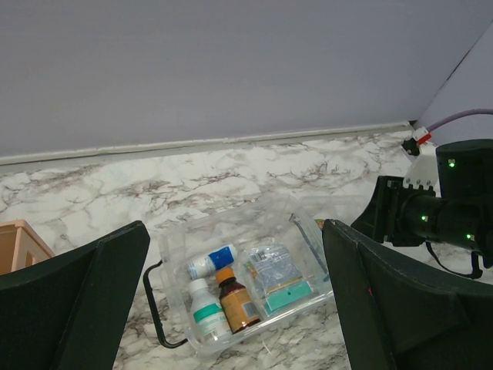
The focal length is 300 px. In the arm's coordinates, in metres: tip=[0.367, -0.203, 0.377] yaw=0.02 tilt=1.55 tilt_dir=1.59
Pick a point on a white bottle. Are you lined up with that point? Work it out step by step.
White bottle: pixel (208, 312)
Where the gripper would land if lowered straight down: (205, 347)
Error right in the image ~ 0.001 m
Error up in the image ~ 0.048 m
Image right, in the arm's axes = (cos(yaw), sin(yaw)) = (cos(0.02), sin(0.02)) = (1.000, 0.020)
Image up, in the arm's axes = (-sin(yaw), cos(yaw)) = (-0.020, 1.000)
Move = error right * image right + error up * image up = 0.001 * (1.000, 0.020) + 0.048 * (-0.020, 1.000) = (0.000, 0.048) m
Target = tip + move = (0.367, -0.203) + (0.000, 0.048) = (0.367, -0.155) m
Length of the move = sqrt(0.000**2 + 0.048**2) = 0.048 m
Lined up (within 0.02 m)? 0.048 >= 0.02, so no
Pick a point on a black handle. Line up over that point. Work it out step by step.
Black handle: pixel (155, 312)
Where the gripper would land if lowered straight down: (205, 347)
Error right in the image ~ -0.072 m
Error up in the image ~ 0.046 m
Image right, in the arm's axes = (cos(yaw), sin(yaw)) = (cos(0.02), sin(0.02)) = (1.000, 0.020)
Image up, in the arm's axes = (-sin(yaw), cos(yaw)) = (-0.020, 1.000)
Move = error right * image right + error up * image up = -0.072 * (1.000, 0.020) + 0.046 * (-0.020, 1.000) = (-0.073, 0.045) m
Target = tip + move = (0.367, -0.203) + (-0.073, 0.045) = (0.294, -0.158) m
Length of the move = sqrt((-0.073)**2 + 0.045**2) = 0.086 m
Already lined up (within 0.02 m)? 0.086 >= 0.02, so no
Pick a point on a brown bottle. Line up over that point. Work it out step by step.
Brown bottle: pixel (240, 310)
Where the gripper would land if lowered straight down: (205, 347)
Error right in the image ~ 0.047 m
Error up in the image ~ 0.053 m
Image right, in the arm's axes = (cos(yaw), sin(yaw)) = (cos(0.02), sin(0.02)) = (1.000, 0.020)
Image up, in the arm's axes = (-sin(yaw), cos(yaw)) = (-0.020, 1.000)
Move = error right * image right + error up * image up = 0.047 * (1.000, 0.020) + 0.053 * (-0.020, 1.000) = (0.046, 0.054) m
Target = tip + move = (0.367, -0.203) + (0.046, 0.054) = (0.413, -0.149) m
Length of the move = sqrt(0.046**2 + 0.054**2) = 0.071 m
Already lined up (within 0.02 m)? 0.071 >= 0.02, so no
